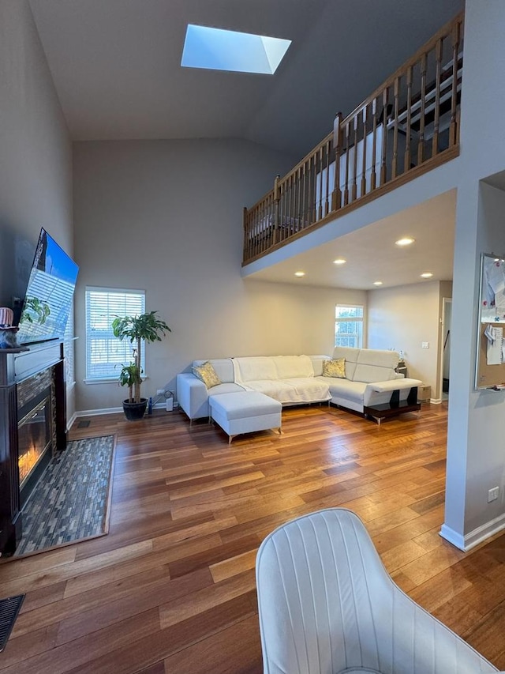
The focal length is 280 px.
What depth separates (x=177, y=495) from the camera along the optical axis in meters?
2.37

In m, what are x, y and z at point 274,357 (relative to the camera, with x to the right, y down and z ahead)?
(0.44, 0.40, 5.47)

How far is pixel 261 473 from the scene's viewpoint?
274cm

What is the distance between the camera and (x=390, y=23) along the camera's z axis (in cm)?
315

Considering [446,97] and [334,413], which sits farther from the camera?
[334,413]

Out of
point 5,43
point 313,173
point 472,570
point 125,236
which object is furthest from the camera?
point 125,236

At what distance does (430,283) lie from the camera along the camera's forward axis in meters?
5.36

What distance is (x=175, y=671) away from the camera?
3.81 feet

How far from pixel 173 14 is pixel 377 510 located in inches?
183

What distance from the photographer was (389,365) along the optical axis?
4840 mm

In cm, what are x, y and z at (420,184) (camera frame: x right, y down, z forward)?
(122, -111, 204)

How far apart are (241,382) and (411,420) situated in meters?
2.80

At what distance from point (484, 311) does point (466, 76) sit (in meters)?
1.48

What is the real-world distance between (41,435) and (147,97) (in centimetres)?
410

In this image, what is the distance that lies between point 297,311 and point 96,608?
5.28 meters

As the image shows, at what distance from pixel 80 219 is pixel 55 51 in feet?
6.17

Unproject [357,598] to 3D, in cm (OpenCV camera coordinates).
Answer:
(35, 87, 93)

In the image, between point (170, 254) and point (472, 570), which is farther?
point (170, 254)

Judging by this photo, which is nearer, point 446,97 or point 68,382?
point 446,97

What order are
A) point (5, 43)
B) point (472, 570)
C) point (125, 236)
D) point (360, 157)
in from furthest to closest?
point (125, 236), point (360, 157), point (5, 43), point (472, 570)

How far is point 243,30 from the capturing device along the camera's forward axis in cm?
299

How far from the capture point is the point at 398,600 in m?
0.92

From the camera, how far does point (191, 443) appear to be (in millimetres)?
3434
